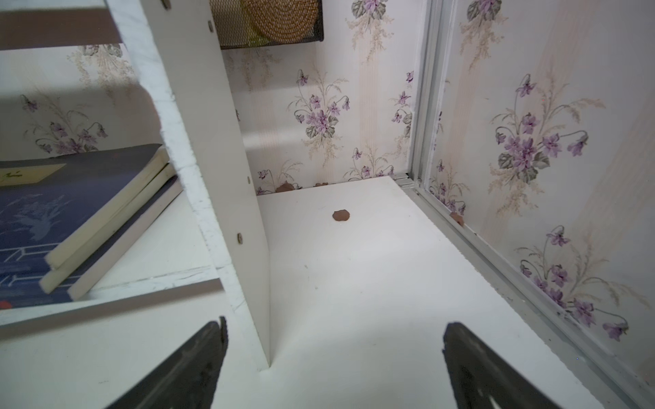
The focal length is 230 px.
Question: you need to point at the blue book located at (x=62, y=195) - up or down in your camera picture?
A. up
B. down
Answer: A

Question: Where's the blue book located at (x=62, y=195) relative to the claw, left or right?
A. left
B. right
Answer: A

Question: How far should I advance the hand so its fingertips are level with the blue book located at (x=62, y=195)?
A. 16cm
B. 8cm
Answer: B

